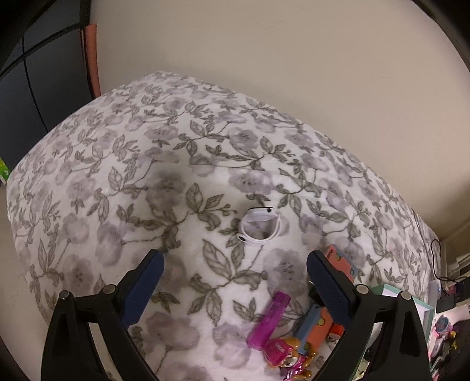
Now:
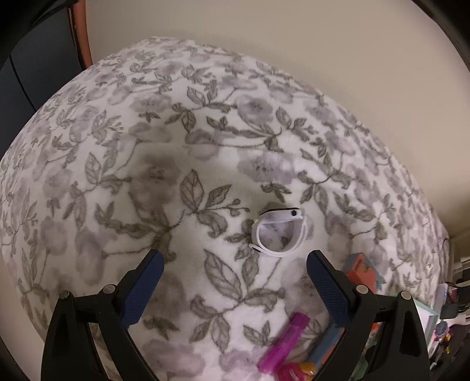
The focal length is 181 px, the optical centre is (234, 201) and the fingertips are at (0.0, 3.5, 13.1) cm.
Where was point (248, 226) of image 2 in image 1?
[236, 223]
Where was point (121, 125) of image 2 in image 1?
[138, 148]
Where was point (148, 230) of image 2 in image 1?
[160, 224]
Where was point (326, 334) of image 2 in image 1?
[308, 315]
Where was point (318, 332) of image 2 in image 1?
[301, 313]
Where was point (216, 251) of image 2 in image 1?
[212, 240]
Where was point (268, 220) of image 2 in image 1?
[251, 217]
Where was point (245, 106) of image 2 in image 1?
[235, 137]
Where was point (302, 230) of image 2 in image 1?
[277, 225]
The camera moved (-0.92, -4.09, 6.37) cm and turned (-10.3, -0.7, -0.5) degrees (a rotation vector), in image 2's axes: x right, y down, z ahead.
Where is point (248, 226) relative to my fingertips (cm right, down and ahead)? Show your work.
Same point in image 1: (236, 223)
Lens distortion: small
With the camera's turn undone = (236, 223) rotated by (10.3, 0.7, 0.5) degrees = (238, 190)
Shift in y = 190 - 226 = -36 px
Pixels from centre = 190 - 201 = -11 px
Depth = (focal length * move down - pixels from centre * move ahead) / shift = (181 * (-4.09) - (-11) * 6.37) / (-36) = (-740.29 - (-70.07)) / (-36) = -670.22 / (-36) = 18.6 cm
Right of the camera = (x - centre x) * depth / focal length = (248 - 234) * 18.6 / 181 = 1.4 cm
Down from the camera = (y - centre y) * depth / focal length = (226 - 201) * 18.6 / 181 = 2.6 cm
Offset = (right, down, depth) - fingertips = (1.4, 2.6, 18.6) - (0.0, 3.5, 13.1) = (1.4, -0.9, 5.5) cm
Would closing now pinch that exact spot? no
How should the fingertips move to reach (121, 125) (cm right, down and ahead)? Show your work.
Same point in image 1: (138, 148)
Lens distortion: too large to triangulate
Depth by eye ≈ 21.3 cm
Right of the camera ≈ -16.7 cm
Down from the camera ≈ -11.3 cm
Offset = (right, down, depth) - fingertips = (-16.7, -11.3, 21.3) - (0.0, 3.5, 13.1) = (-16.7, -14.8, 8.2) cm
Would closing now pinch that exact spot? no
